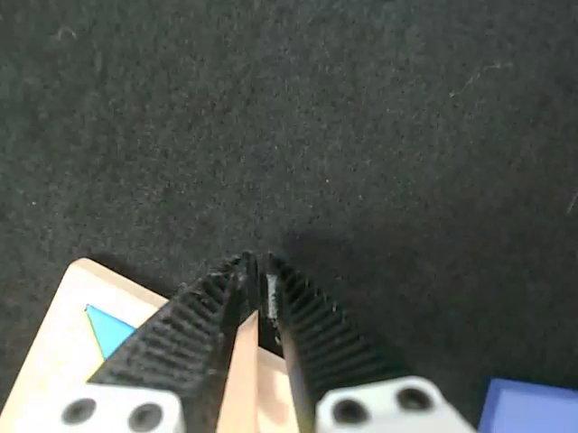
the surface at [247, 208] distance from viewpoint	0.139 meters
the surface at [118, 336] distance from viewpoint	0.142 meters
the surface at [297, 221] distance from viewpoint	0.138 meters
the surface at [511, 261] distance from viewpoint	0.137 meters
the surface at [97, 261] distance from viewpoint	0.144 meters
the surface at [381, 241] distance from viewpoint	0.138 meters
